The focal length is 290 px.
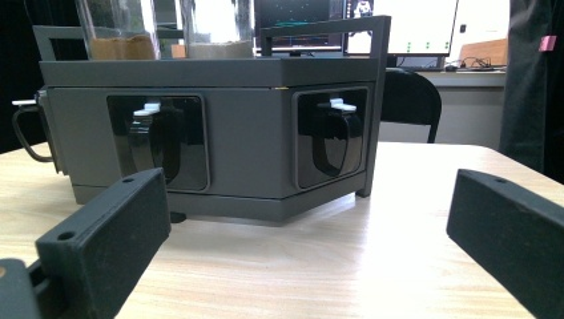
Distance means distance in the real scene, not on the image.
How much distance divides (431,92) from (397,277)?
2.616 feet

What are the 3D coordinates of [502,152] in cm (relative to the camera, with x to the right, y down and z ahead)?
(87.9, -3.0, 114.3)

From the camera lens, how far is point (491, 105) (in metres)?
1.436

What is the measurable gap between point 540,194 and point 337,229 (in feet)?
0.599

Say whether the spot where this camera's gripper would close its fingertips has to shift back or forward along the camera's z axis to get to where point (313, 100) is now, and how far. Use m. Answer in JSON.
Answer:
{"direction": "forward", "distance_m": 0.048}

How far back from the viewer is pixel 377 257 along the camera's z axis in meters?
0.151

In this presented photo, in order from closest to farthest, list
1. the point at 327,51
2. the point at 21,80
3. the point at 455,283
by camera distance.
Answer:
1. the point at 455,283
2. the point at 21,80
3. the point at 327,51

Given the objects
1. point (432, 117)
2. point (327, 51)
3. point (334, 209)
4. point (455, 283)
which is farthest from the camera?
point (327, 51)

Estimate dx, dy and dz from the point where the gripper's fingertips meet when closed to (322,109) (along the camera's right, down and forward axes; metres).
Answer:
(0.015, -0.035, 0.053)

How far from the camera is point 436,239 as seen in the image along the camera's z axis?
16.6 cm

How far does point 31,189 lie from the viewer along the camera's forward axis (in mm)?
303

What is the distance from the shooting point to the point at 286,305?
0.397ft

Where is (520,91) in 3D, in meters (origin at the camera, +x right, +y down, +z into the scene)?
(0.910, -0.261, 1.091)

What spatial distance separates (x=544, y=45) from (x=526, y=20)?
12.4 cm

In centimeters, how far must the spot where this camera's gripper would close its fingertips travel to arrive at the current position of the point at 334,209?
10.0

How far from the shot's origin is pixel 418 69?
1601mm

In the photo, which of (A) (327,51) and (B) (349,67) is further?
(A) (327,51)

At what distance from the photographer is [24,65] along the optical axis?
129.5 centimetres

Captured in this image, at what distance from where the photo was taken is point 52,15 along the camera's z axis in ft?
4.261

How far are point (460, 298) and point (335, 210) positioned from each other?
0.091m

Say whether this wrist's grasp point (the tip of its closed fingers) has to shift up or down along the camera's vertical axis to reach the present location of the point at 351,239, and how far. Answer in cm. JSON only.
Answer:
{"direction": "down", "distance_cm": 4.0}

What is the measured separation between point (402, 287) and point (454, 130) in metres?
1.645

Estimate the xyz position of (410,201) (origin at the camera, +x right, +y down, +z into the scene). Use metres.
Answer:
(0.096, 0.031, 0.215)

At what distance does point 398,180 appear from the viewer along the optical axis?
0.256 metres

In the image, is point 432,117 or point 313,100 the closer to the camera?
point 313,100

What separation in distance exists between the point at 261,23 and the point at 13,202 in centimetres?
180.0

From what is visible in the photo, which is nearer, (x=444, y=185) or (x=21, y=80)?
(x=444, y=185)
